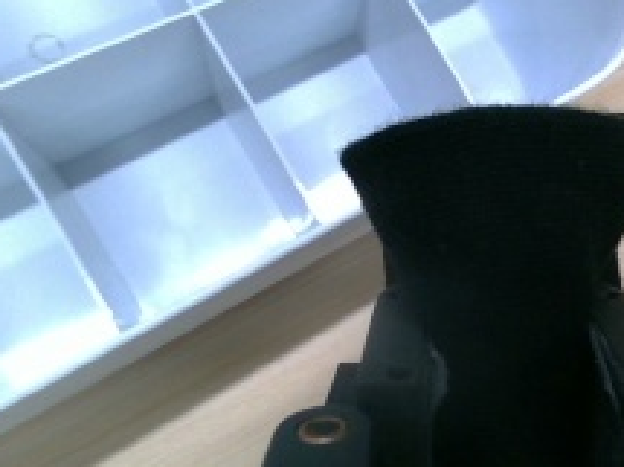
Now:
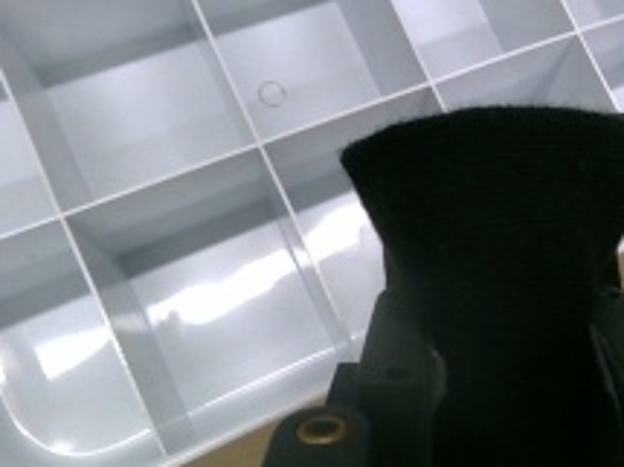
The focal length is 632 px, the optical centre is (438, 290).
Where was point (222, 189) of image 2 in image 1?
out of view
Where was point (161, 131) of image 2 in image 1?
out of view
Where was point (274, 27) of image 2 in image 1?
out of view
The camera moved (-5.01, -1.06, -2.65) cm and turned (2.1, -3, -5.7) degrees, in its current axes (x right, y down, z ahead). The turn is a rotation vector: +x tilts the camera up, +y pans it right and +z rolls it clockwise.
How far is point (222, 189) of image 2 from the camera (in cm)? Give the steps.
Match in image 1: out of view, so can't triangulate
Depth by eye ≈ 21.9 cm
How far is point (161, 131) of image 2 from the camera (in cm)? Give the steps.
Match in image 1: out of view, so can't triangulate
Depth by eye ≈ 24.6 cm
